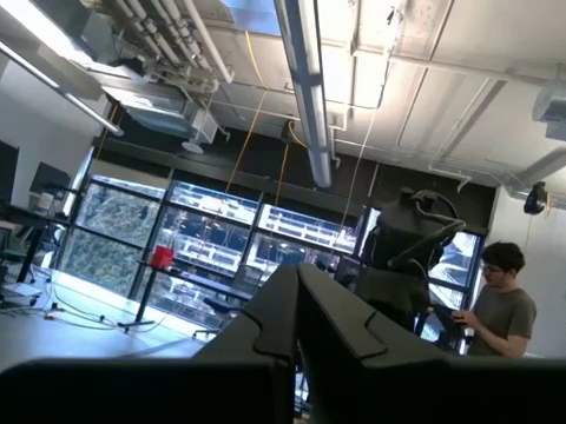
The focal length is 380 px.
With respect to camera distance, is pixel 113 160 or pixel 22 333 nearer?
pixel 22 333

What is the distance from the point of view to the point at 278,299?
0.080m

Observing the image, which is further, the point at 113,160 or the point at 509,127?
the point at 113,160

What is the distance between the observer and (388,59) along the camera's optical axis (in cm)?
319.6

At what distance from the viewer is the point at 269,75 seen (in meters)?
3.920

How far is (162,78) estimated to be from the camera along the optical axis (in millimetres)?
4146

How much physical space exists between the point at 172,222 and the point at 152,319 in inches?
50.84

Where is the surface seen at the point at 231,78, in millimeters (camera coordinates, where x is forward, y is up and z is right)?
(4071, 1429, -553)

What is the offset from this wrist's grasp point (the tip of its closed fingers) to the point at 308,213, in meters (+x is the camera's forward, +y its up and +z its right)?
(4.805, -0.004, 0.310)

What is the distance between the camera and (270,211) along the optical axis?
4.983m

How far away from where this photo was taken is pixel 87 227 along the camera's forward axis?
5.206 metres

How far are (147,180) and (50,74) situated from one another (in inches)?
68.80

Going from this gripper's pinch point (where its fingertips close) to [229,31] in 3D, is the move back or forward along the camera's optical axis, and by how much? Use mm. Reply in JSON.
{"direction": "forward", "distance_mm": 3361}

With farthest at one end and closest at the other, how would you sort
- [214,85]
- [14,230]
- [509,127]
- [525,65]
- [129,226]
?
[129,226] → [214,85] → [509,127] → [14,230] → [525,65]

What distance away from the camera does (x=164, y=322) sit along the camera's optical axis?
4780 mm

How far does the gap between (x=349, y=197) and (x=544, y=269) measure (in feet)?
7.388

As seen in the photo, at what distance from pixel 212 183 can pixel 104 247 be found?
1.731 meters

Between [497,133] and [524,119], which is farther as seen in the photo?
[497,133]

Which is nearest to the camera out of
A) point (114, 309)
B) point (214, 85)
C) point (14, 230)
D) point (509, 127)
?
point (14, 230)

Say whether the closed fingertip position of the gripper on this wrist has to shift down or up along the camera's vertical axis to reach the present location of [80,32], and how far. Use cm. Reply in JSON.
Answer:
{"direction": "up", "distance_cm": 156.6}

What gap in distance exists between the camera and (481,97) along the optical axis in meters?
3.361

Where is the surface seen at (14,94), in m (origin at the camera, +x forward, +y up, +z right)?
(4.049, 1.294, -2.958)

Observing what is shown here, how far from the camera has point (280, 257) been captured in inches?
190.44

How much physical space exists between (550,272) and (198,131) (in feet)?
14.381

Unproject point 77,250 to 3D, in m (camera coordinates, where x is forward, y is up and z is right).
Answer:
(5.137, -0.531, -2.853)

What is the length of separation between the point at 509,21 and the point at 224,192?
11.637 feet

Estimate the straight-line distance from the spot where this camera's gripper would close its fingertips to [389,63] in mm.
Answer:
3515
